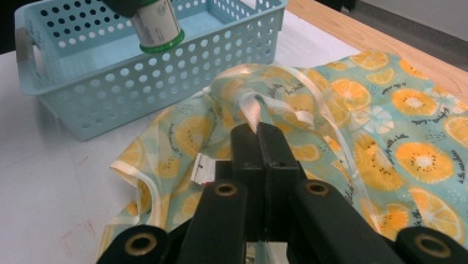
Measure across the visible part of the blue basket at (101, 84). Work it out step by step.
True size: about 27.9 cm
Edges: (20, 81), (281, 16)
Apparent size = sqrt((281 - 20)^2 + (81 - 16)^2) = 269 px
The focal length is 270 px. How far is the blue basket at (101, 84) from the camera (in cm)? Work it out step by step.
Depth = focal length * true size / apparent size = 270 * 27.9 / 269 = 28.0 cm
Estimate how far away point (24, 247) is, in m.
0.230
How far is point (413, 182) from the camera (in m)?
0.240
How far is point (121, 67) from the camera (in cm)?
26.0
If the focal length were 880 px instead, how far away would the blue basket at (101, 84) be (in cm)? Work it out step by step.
Depth = focal length * true size / apparent size = 880 * 27.9 / 269 = 91.3 cm
